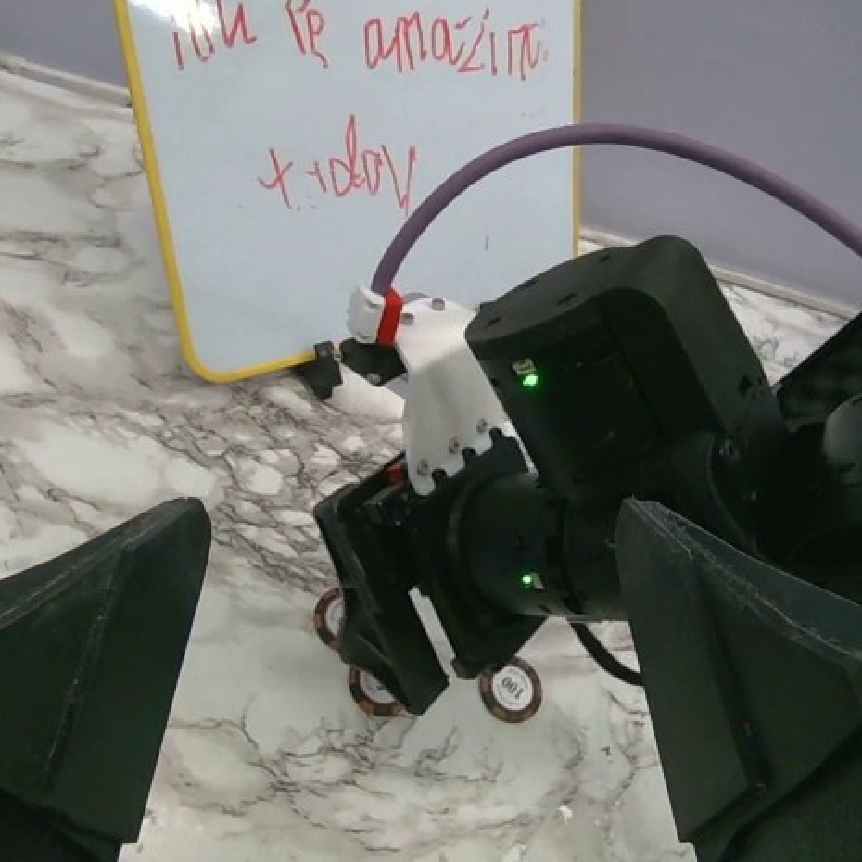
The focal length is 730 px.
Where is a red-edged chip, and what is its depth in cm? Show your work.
Location: (508, 690)
Endpoints: (484, 706), (538, 680)
Size in the image = √((538 - 484)² + (706 - 680)²) = 60 px
True size ≈ 3.8 cm
Distance = focal length · true size / size in the image = 730 · 3.8 / 60 = 46.2 cm
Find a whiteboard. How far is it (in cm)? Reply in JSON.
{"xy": [308, 102], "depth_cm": 45.0}
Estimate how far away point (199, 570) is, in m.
0.144
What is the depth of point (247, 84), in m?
0.425
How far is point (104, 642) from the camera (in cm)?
10.3
